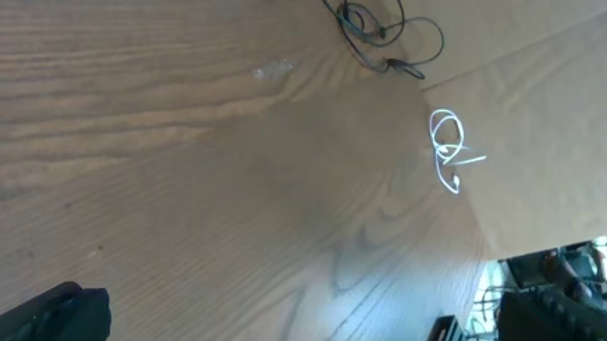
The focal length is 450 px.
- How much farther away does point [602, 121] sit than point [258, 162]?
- around 0.351m
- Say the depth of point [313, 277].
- around 0.484m
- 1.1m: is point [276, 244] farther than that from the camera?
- nope
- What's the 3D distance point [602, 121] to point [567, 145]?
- around 0.072m
